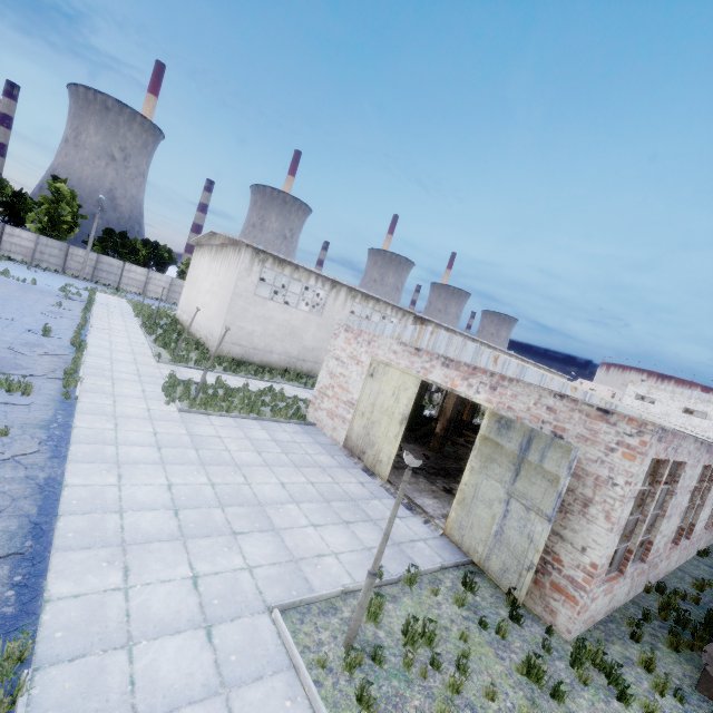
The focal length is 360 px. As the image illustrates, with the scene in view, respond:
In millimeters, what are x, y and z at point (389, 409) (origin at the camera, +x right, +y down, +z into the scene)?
(1217, 1960, 13203)

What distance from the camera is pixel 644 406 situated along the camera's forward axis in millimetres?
60438

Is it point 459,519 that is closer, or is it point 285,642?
point 285,642

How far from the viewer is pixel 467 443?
75.8 feet

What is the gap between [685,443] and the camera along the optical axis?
9.31m

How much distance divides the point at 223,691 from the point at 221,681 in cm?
13

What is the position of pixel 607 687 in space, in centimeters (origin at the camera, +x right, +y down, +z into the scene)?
(473, 624, 671)

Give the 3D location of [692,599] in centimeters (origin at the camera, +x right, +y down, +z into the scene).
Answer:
(1067, 773, 1133)

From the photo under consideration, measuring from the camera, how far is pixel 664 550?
11.5 metres

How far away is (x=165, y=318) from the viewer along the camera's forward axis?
35500mm

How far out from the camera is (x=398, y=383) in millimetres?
13125

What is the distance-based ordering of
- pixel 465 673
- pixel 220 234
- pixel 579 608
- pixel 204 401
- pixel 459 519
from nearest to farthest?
pixel 465 673
pixel 579 608
pixel 459 519
pixel 204 401
pixel 220 234

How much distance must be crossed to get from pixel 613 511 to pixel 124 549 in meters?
9.54

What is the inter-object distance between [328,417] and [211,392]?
5.60m

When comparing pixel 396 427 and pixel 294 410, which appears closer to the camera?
pixel 396 427

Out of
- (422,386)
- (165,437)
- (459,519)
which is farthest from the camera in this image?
(422,386)

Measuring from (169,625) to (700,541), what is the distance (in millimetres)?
21644

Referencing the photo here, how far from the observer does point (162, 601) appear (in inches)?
217

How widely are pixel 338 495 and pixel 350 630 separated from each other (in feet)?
16.7

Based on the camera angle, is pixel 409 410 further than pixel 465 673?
Yes

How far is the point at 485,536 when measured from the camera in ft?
30.1

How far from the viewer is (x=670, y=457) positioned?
8.70 m

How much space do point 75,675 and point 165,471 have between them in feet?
16.7
